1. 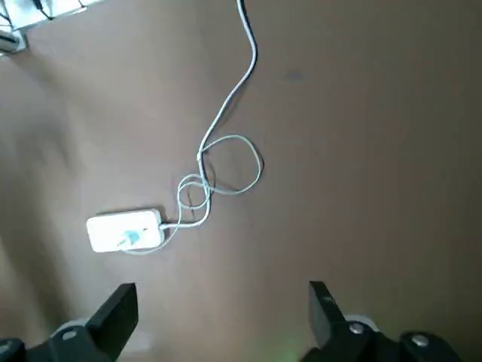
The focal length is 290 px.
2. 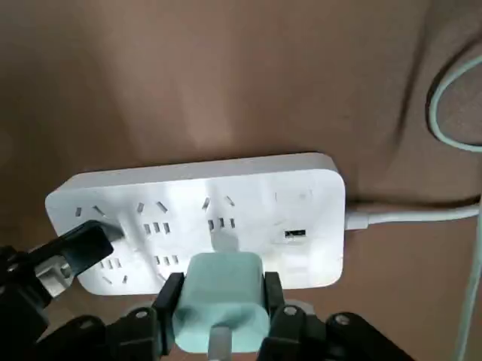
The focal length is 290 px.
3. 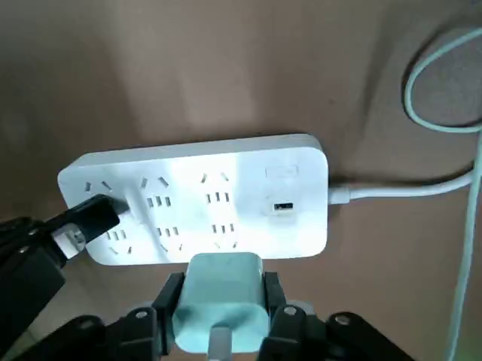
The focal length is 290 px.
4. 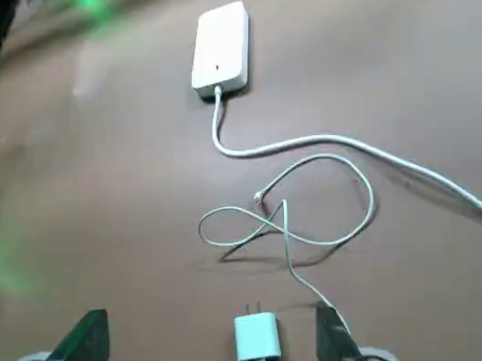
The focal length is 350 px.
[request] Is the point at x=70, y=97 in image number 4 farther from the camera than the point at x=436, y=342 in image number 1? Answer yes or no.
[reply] Yes.
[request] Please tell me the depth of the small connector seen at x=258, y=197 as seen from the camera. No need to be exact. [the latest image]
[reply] 455 mm.
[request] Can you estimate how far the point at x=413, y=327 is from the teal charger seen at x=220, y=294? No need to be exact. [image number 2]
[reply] 210 mm.
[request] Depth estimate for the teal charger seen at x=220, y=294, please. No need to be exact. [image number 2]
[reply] 130 mm.
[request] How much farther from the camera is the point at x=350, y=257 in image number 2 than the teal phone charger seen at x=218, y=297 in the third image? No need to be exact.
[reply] 90 mm.
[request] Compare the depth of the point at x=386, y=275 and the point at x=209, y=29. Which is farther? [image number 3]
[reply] The point at x=386, y=275.
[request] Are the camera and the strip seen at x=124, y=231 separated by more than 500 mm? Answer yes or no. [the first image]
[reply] Yes.
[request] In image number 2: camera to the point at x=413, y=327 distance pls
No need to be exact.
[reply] 248 mm.
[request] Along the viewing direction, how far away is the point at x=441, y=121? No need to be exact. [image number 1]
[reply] 594 mm.
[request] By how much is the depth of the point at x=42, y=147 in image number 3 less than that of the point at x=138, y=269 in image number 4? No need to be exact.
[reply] 260 mm.
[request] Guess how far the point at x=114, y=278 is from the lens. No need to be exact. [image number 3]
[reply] 273 mm.
